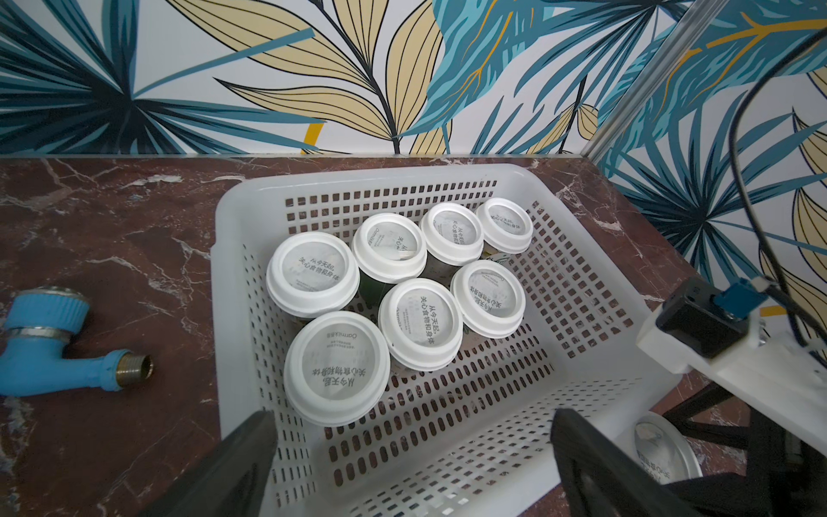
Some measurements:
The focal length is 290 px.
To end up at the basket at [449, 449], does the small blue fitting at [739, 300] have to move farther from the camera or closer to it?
farther

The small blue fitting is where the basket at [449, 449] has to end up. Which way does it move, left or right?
right

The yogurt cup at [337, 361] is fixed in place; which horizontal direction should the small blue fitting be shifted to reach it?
left

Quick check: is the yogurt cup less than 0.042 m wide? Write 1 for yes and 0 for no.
0

